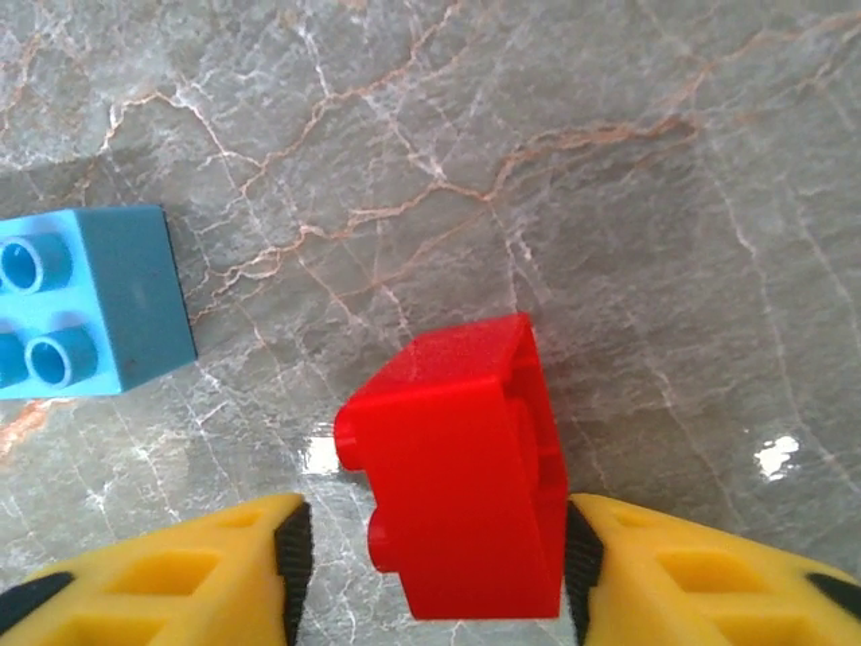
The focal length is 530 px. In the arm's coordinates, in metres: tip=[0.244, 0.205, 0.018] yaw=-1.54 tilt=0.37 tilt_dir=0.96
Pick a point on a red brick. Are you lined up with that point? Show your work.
Red brick: pixel (458, 458)
Spot straight below the gripper: (438, 516)
Gap right in the picture ≈ 0.010 m
Gap up in the picture ≈ 0.026 m
Picture right, in the arm's axes = (cos(yaw), sin(yaw)) = (cos(-1.54), sin(-1.54)) = (0.031, -1.000)
Picture up, in the arm's axes = (-sin(yaw), cos(yaw)) = (1.000, 0.031)
Move = gap right · picture right + gap up · picture up = 0.010 · (0.031, -1.000) + 0.026 · (1.000, 0.031) = (0.026, -0.009) m
Goal = tip + move = (0.244, 0.205) + (0.026, -0.009) = (0.270, 0.196) m
Length of the move = √(0.026² + (-0.009)²) = 0.028 m
Lined up (within 0.02 m)? 0.028 ≥ 0.02, so no
